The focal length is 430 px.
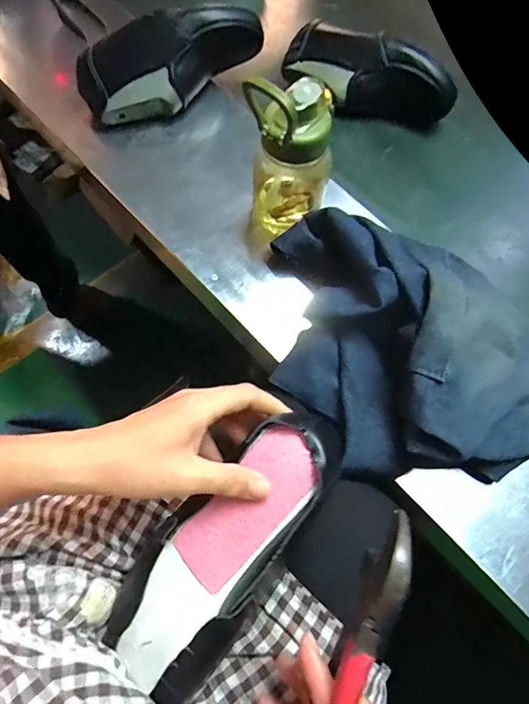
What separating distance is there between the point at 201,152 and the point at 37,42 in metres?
0.54

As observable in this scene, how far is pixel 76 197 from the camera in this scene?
132.9 cm

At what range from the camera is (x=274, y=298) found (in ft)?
2.36

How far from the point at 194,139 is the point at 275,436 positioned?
0.50 meters

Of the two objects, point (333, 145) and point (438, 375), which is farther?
point (333, 145)

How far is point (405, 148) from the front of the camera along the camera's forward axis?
0.68 m

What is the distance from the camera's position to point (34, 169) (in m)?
1.45

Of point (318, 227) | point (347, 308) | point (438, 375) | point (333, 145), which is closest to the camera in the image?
point (438, 375)

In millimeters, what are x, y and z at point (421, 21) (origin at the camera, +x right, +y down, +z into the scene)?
(383, -808, 1041)

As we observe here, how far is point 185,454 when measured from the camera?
0.29 metres

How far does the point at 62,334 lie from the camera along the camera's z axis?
127.2 centimetres

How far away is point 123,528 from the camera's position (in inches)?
14.12

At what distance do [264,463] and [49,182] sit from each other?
1.52 meters

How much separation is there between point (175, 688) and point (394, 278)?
383 mm

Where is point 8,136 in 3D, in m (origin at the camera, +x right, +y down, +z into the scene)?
(-0.830, -0.700, 1.385)

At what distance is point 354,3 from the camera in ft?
3.35

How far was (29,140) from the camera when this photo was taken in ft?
4.62

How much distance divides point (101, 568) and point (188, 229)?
1.327 ft

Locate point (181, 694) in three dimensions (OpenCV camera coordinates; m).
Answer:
(-0.060, 0.248, 0.309)

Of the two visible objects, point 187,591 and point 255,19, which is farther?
point 255,19

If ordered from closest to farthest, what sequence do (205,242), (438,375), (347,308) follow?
(438,375) → (347,308) → (205,242)

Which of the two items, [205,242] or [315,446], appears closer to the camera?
[315,446]

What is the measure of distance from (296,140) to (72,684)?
18.98 inches
